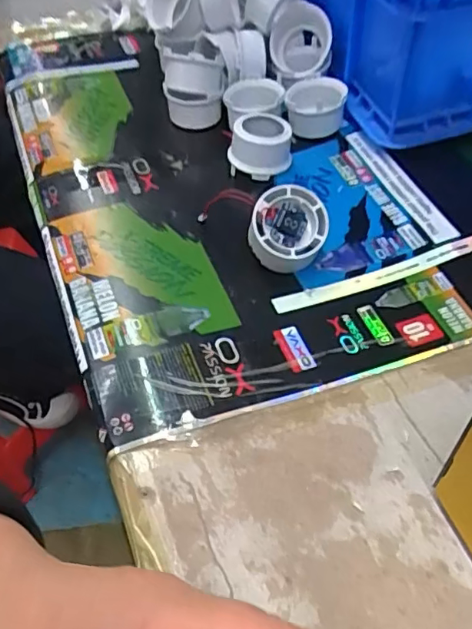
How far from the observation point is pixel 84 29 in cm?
69.6

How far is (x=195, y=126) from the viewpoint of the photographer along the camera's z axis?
55.9cm

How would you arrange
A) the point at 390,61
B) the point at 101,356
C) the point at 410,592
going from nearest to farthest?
the point at 410,592
the point at 101,356
the point at 390,61

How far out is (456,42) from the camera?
44.7cm

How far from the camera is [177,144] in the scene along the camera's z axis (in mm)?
563

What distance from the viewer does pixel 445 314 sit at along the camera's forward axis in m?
0.379

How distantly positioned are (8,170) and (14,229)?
0.320 feet

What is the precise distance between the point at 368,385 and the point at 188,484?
13.1 cm

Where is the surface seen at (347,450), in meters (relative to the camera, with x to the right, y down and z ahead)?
(0.067, 0.083, 0.308)

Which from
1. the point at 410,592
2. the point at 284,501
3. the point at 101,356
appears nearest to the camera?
the point at 410,592

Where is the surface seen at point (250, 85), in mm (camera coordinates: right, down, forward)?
(14, -195, 557)

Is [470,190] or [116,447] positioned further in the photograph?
[470,190]

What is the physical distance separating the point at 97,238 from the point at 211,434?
0.199m

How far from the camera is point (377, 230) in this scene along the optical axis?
445 mm

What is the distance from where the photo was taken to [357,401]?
1.089 ft

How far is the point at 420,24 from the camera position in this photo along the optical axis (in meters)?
0.422

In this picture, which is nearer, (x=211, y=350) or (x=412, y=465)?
(x=412, y=465)

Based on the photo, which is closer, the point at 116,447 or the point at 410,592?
the point at 410,592

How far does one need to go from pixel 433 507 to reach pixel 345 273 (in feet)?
0.627

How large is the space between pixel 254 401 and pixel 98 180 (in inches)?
10.47

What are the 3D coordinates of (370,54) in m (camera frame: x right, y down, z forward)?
(0.118, -0.215, 0.545)

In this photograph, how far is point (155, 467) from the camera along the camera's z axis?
11.71 inches

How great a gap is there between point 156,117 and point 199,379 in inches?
12.56
